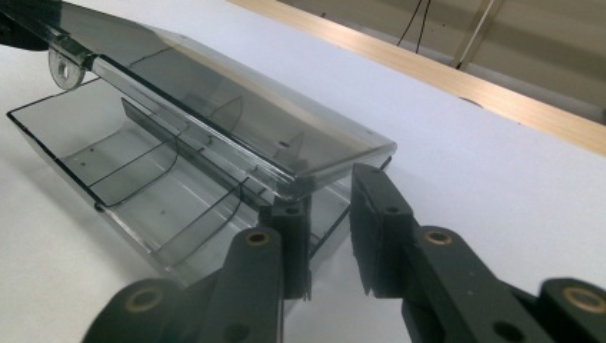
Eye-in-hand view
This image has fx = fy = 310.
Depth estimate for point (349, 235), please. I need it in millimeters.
About 192 mm from the camera.
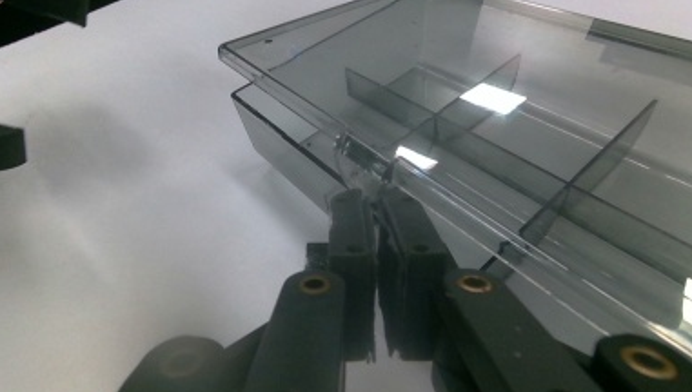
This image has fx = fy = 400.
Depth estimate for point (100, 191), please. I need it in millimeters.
About 209 mm from the camera.
